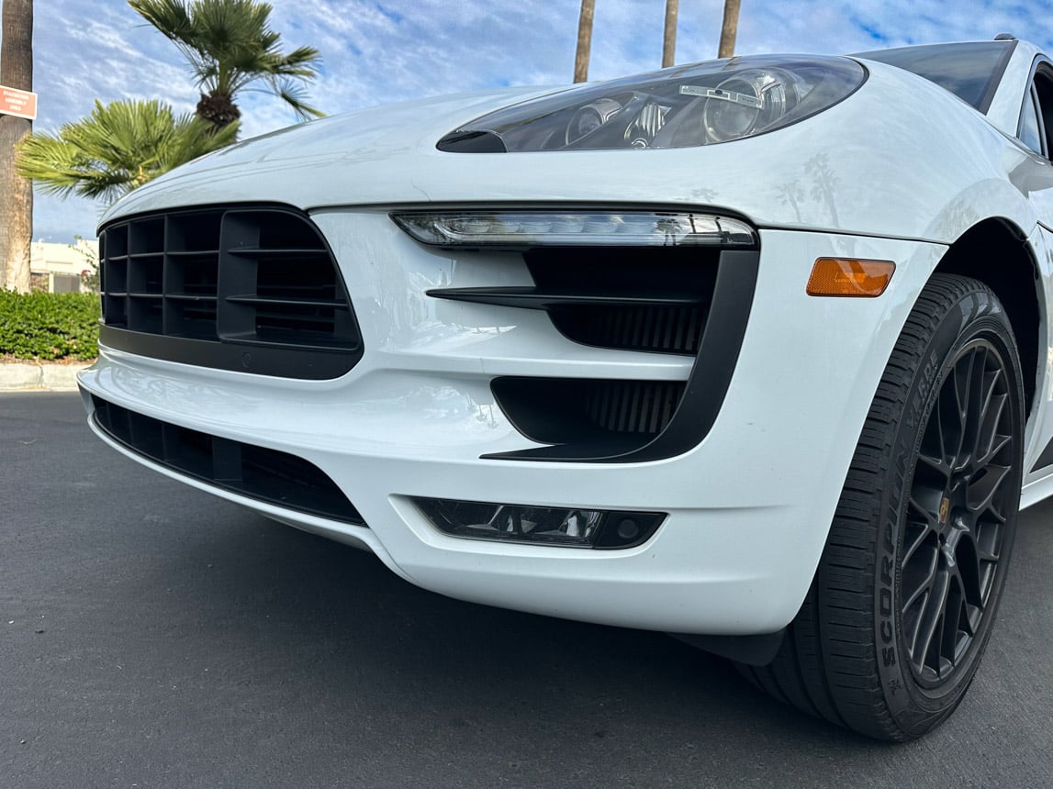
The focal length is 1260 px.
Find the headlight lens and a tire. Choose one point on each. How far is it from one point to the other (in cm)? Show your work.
Headlight lens: at (668, 106), depth ≈ 197.3 cm
Tire: at (917, 527), depth ≈ 210.3 cm
Difference across the image ≈ 79.9 cm
Depth difference = 210.3 - 197.3 = 13.0 cm
Total distance = √(difference across the image² + depth difference²) = √(79.9² + 13.0²) = 81.0 cm
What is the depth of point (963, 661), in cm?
222.5
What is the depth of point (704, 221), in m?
1.766
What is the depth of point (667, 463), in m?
1.768
